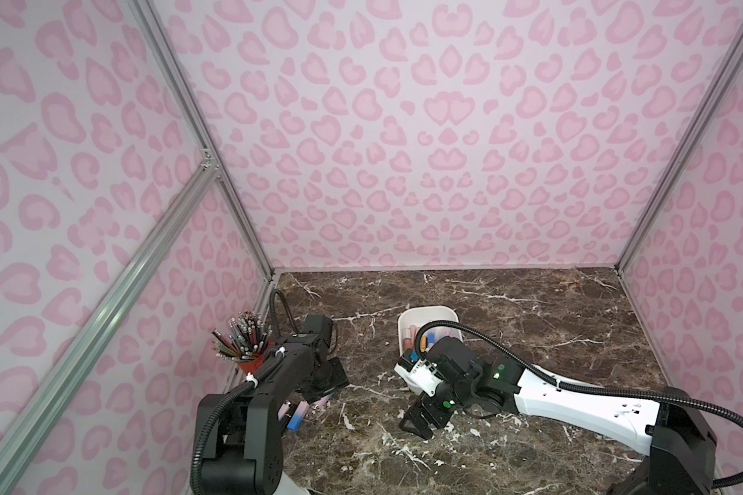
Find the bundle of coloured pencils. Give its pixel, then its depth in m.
(246, 330), 0.869 m
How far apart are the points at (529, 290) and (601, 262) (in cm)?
30.1
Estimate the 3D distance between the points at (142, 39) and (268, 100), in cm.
24.1
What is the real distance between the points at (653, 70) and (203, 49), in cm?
98.4
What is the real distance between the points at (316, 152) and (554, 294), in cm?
80.6
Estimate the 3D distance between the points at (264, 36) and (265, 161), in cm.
29.2
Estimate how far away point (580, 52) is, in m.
0.806
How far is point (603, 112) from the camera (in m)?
0.901
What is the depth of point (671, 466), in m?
0.426
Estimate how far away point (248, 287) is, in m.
1.177
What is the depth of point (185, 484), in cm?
86.5
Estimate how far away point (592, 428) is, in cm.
50.4
